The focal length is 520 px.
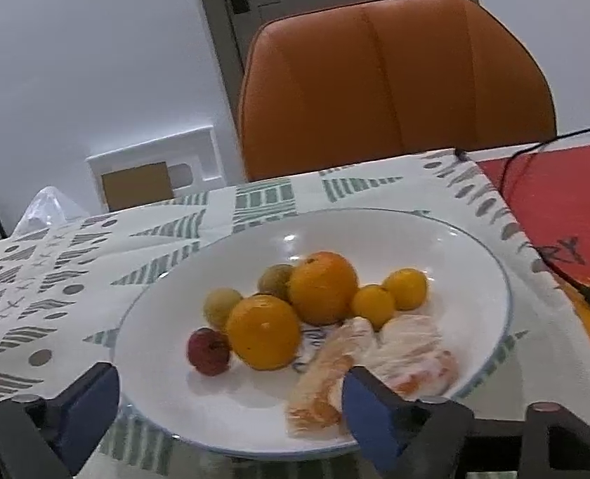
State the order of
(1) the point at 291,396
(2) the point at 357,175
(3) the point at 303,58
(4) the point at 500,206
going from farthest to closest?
(3) the point at 303,58, (2) the point at 357,175, (4) the point at 500,206, (1) the point at 291,396

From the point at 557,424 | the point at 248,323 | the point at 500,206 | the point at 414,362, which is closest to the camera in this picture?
the point at 557,424

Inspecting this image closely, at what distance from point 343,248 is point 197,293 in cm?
9.7

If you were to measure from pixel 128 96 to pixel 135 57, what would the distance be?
13.8 cm

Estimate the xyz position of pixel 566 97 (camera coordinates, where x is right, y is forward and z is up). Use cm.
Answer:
(70.1, 117.8, 35.8)

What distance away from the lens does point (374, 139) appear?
0.774 m

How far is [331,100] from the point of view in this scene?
2.443ft

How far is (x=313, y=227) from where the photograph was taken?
1.141ft

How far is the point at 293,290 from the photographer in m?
0.295

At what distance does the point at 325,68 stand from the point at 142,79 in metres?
1.088

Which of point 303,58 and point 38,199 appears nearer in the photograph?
point 303,58

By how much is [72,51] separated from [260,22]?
25.24 inches

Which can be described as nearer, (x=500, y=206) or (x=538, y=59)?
(x=500, y=206)

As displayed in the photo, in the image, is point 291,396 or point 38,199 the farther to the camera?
point 38,199

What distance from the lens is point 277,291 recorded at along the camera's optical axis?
0.311m

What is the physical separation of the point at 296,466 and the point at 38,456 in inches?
6.71

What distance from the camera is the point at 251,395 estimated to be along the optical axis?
0.259 meters

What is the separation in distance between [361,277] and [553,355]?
0.133 meters

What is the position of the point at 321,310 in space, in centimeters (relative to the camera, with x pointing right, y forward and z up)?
(1.5, 28.9, -3.9)

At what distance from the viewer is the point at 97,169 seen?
172.2 cm

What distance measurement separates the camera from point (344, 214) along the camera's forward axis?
0.345 m

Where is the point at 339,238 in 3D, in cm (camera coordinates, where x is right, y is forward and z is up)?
(2.9, 34.1, 0.1)

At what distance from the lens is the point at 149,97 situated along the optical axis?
1.665m
